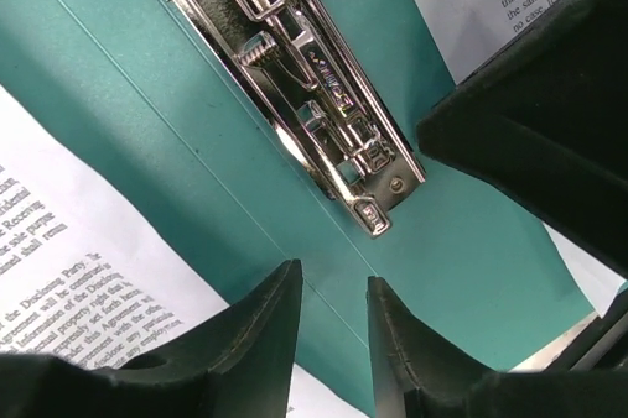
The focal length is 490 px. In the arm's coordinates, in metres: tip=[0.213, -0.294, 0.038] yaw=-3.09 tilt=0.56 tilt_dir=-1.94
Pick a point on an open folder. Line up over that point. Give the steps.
Open folder: pixel (135, 97)
Where the gripper would land: (315, 259)
Error right in the picture ≈ -0.049 m
Error up in the picture ≈ 0.057 m
Picture right, in the arm's axes = (cos(yaw), sin(yaw)) = (cos(-3.09), sin(-3.09)) = (-0.999, -0.052)
Picture up, in the arm's axes = (-sin(yaw), cos(yaw)) = (0.052, -0.999)
Move = error right * picture right + error up * picture up = -0.049 * (-0.999, -0.052) + 0.057 * (0.052, -0.999) = (0.052, -0.054) m
Target = tip + move = (0.213, -0.294) + (0.052, -0.054) = (0.265, -0.348) m
Distance to move = sqrt(0.052^2 + (-0.054)^2) = 0.075 m
Lined up before moving (within 0.02 m)? 0.075 >= 0.02, so no
